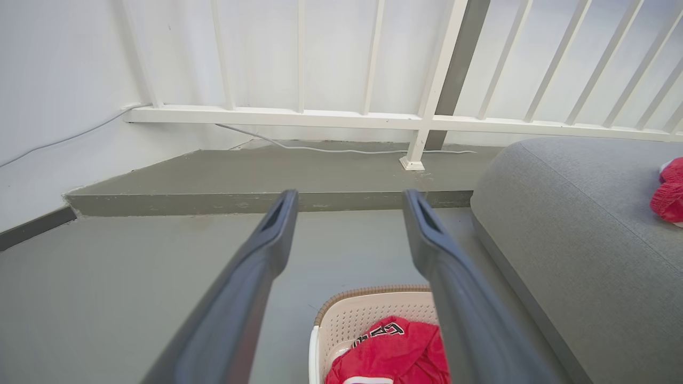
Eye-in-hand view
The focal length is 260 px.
I need to know if the spot at (x=336, y=236) is closer than 30 cm to the camera.
No.
Find the depth of the basket seen at (x=341, y=320). (Unit: cm) Reply in plain English.
Looks like 46.1 cm.
Let me know the depth of the spot at (x=469, y=101). (Unit: cm) Reply in plain English.
The camera is 103.0 cm from the spot at (x=469, y=101).
which is nearer, the spot at (x=179, y=101) or the spot at (x=554, y=208)
Reply in plain English.
I'd say the spot at (x=554, y=208).
Guess how far the spot at (x=537, y=238) is from the lens. (Unit: cm) Reply in plain English.
It's roughly 49.4 cm from the lens.
camera distance: the spot at (x=142, y=259) less than the spot at (x=383, y=32)?
Yes.
